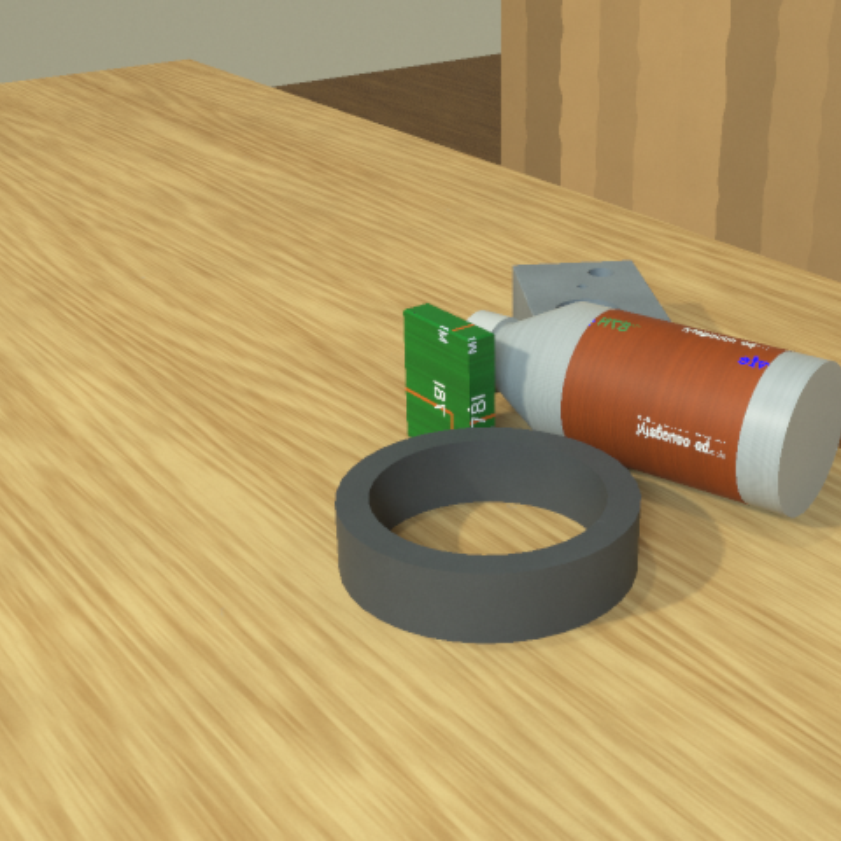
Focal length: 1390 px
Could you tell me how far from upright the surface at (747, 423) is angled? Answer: 26 deg
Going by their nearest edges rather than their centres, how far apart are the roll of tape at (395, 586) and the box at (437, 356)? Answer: 0.011m
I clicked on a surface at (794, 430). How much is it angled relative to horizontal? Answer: 88 deg
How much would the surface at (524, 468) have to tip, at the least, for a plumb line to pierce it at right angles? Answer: 90 deg
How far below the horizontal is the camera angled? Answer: 25 deg
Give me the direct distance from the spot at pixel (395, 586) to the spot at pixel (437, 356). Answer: 0.117m
